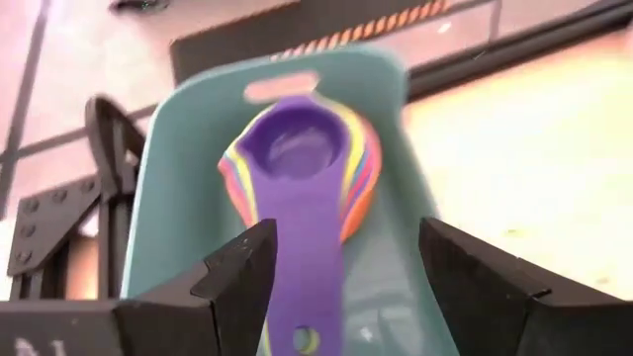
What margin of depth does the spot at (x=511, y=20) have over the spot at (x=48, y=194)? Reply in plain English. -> The spot at (x=511, y=20) is farther by 10.3 centimetres.
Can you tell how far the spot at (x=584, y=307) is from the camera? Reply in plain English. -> That's 4.8 centimetres.
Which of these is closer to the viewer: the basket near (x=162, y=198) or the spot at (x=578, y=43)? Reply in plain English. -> The basket near (x=162, y=198), by the look of it.
